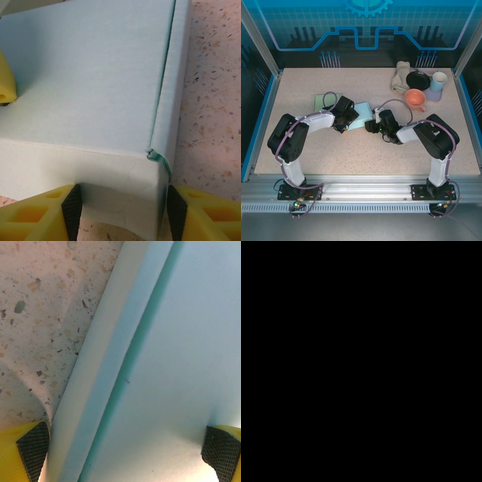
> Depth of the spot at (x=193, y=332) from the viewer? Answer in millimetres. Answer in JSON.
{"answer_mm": 78}
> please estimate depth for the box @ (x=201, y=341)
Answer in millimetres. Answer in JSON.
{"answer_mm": 80}
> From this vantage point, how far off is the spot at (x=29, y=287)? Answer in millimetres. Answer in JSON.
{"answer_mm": 79}
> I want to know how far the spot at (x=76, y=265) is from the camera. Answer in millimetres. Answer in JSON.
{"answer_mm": 84}
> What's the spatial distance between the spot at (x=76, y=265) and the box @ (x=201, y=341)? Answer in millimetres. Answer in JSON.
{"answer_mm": 62}
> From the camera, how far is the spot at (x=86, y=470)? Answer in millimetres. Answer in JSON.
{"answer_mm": 74}
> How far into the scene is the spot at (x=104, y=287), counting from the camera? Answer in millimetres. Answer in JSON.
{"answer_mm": 91}
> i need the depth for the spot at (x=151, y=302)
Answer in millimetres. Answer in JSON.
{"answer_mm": 68}
